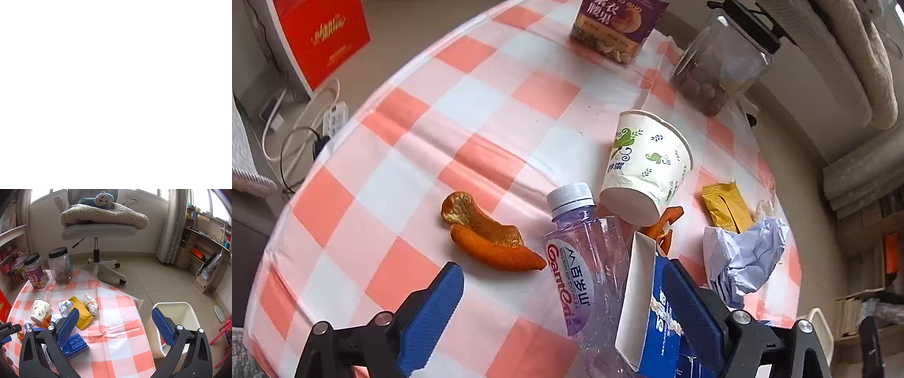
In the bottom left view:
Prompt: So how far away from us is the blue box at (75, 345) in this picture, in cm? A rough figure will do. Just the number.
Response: 15

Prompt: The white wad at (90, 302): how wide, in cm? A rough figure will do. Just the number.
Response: 4

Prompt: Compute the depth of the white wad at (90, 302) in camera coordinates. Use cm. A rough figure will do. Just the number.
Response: 28

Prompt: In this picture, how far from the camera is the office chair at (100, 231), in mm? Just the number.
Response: 386

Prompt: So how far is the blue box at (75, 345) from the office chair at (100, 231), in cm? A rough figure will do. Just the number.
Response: 46

